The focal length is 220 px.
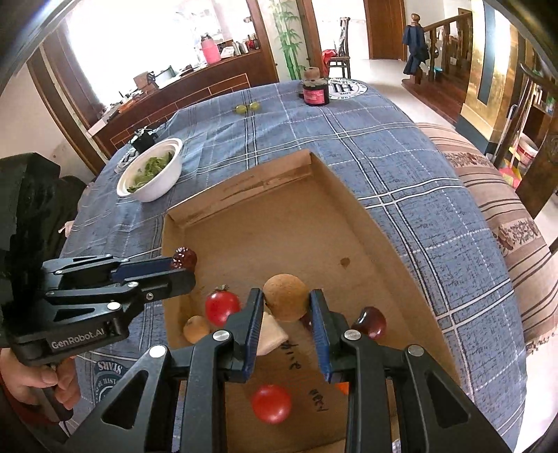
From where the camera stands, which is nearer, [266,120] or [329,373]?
[329,373]

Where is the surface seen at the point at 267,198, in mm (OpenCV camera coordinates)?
(-21, -52, 271)

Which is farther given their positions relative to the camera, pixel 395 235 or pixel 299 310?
pixel 395 235

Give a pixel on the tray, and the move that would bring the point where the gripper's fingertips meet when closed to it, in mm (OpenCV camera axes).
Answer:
[244,181], offset (-51, -109, 129)

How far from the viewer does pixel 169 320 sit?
17.3 cm

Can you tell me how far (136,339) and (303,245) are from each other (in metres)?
0.24

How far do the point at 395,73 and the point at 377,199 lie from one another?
3.81 meters

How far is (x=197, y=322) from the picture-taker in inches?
6.99

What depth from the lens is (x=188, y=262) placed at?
0.16 metres

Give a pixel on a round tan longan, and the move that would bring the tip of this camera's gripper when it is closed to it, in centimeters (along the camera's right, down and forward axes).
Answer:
(285, 297), offset (0.0, -0.5, -1.6)

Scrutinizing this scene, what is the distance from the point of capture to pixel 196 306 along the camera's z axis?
21.0cm

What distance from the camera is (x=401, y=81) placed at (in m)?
2.14

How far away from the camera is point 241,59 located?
762mm

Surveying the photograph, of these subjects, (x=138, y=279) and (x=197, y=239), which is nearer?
(x=138, y=279)

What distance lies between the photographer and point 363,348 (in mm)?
69

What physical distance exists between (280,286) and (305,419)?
0.416 ft

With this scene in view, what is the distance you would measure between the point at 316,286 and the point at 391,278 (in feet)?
0.23

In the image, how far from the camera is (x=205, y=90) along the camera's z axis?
862mm

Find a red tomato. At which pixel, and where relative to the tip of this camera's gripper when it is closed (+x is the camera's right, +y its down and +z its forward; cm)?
(223, 306), offset (-5.4, 2.2, 4.6)

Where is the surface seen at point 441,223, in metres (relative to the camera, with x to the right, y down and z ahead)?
(0.178, -0.018, 0.195)
